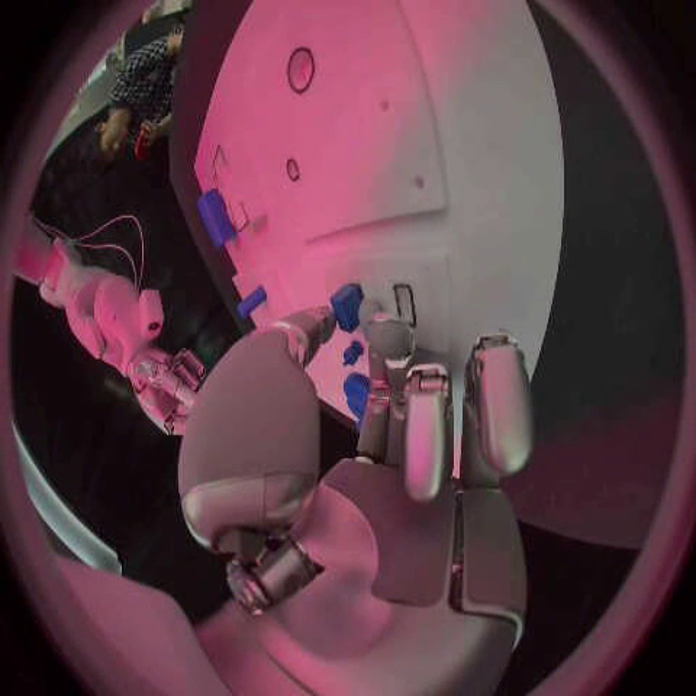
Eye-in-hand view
**Question:** Tell me how wide the small blue block @ column 347, row 306 is.
**Answer:** Just about 1.9 centimeters.

**Question:** distance from camera to the small blue block @ column 347, row 306?
**Answer:** Approximately 12.4 centimeters.

**Question:** how far away is the thick blue cylinder @ column 215, row 218 from the camera in this shot
**Answer:** The depth is 18.8 centimeters.

